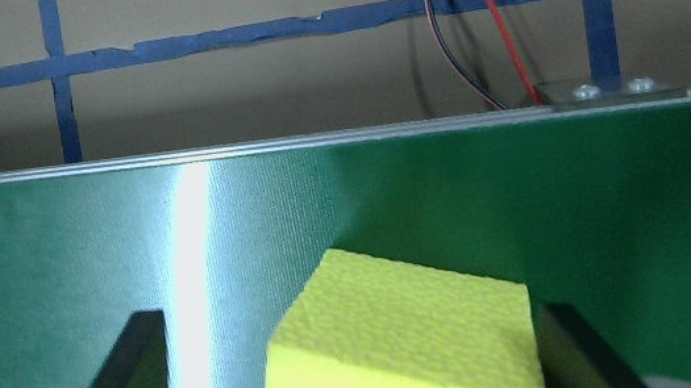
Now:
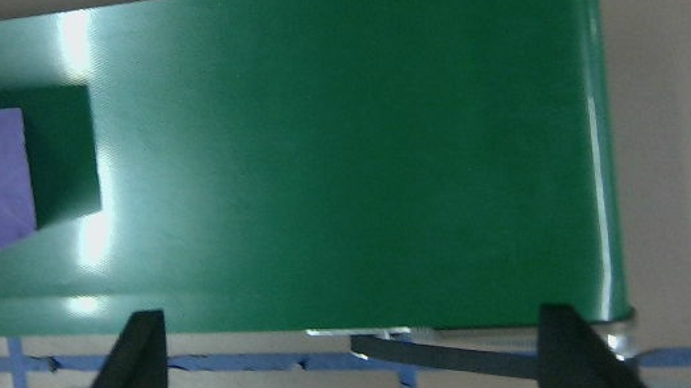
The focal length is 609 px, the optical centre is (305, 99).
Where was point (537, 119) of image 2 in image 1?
out of view
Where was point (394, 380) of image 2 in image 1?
out of view
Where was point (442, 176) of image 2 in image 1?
out of view
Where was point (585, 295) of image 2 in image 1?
out of view
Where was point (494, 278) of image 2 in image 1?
out of view
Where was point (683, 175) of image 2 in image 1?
out of view
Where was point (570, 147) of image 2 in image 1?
out of view
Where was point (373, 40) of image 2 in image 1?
out of view
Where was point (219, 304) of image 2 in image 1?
out of view
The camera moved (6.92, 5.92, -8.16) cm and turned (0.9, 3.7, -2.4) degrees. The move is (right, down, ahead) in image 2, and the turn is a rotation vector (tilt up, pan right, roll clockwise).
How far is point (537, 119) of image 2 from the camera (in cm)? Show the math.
Same point in image 1: out of view, so can't triangulate
Depth ~ 24.2 cm
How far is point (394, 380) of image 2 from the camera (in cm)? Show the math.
Same point in image 1: out of view, so can't triangulate
Depth ~ 33.1 cm
